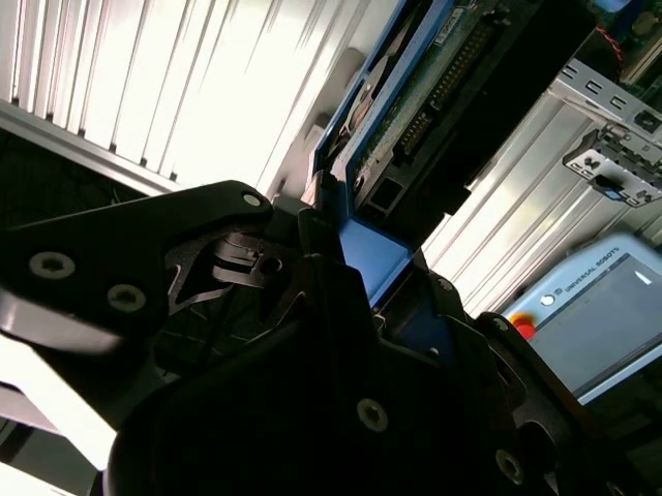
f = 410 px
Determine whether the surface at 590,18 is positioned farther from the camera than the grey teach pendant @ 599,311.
no

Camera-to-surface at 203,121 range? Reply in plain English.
The surface at 203,121 sits about 19.0 in away.

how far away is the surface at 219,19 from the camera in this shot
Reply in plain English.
It's roughly 16.7 in from the lens.

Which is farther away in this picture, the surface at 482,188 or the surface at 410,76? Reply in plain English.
That would be the surface at 482,188.

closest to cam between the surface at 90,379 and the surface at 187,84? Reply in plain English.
That would be the surface at 90,379.

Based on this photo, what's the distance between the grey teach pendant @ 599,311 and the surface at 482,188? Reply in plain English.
About 9.6 in.

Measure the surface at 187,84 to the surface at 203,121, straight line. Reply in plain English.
They're about 1.7 in apart.

